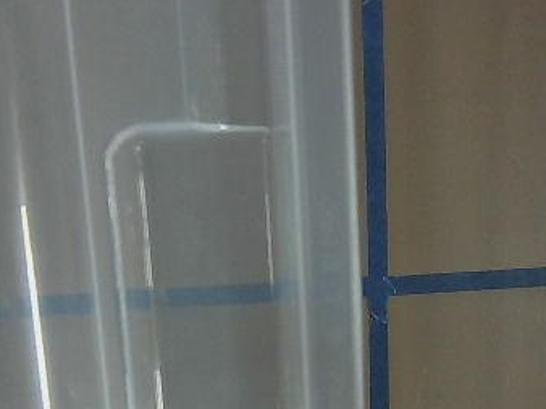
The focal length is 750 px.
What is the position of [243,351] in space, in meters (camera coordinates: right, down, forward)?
(-0.015, 0.073, 0.369)

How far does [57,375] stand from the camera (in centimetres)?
36.3

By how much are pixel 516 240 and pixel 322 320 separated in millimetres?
106

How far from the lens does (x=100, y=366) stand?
14.34 inches

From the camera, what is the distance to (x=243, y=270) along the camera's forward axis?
1.197 feet

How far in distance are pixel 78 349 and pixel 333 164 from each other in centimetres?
15.2

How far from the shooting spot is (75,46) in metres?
0.348

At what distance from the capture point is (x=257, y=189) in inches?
14.22

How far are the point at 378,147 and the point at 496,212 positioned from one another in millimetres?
68

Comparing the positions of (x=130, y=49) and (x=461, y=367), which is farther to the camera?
(x=461, y=367)

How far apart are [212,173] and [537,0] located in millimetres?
174

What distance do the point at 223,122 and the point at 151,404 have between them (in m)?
0.143

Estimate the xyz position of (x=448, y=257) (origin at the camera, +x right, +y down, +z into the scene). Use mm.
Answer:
(88, 27, 372)

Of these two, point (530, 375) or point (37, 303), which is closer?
point (37, 303)

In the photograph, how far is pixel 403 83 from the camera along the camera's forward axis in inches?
14.21

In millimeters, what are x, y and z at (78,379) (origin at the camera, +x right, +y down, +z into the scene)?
(-95, 85, 364)

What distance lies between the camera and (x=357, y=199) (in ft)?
1.200

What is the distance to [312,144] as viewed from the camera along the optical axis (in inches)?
14.20

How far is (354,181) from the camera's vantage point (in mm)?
365

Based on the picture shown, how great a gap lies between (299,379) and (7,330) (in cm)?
14.3
